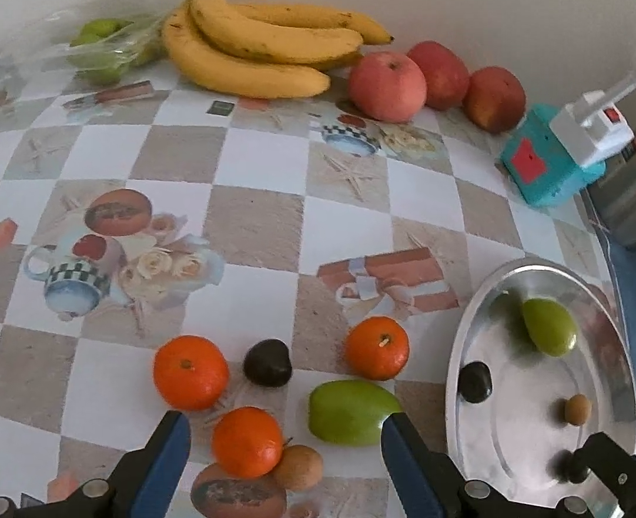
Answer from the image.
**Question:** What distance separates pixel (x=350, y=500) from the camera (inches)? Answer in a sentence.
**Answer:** Seen from the camera, pixel (x=350, y=500) lies at a depth of 6.9 in.

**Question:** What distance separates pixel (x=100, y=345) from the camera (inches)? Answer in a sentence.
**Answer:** Seen from the camera, pixel (x=100, y=345) lies at a depth of 7.4 in.

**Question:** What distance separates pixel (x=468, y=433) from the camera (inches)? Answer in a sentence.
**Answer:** Seen from the camera, pixel (x=468, y=433) lies at a depth of 8.1 in.

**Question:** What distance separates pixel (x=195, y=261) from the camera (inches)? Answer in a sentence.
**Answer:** Seen from the camera, pixel (x=195, y=261) lies at a depth of 8.9 in.

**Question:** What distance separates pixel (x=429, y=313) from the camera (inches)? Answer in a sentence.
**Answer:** Seen from the camera, pixel (x=429, y=313) lies at a depth of 9.6 in.

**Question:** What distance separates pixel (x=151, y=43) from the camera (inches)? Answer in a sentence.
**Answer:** Seen from the camera, pixel (x=151, y=43) lies at a depth of 11.5 in.

